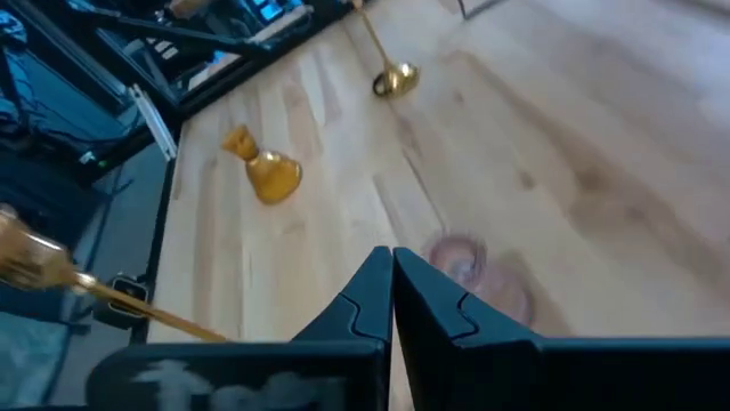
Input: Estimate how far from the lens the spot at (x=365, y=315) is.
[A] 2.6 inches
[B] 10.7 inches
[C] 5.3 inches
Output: [A]
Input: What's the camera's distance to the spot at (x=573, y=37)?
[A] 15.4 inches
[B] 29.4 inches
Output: [A]
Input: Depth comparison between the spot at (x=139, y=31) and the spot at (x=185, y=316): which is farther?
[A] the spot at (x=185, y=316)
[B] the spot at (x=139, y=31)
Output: [B]
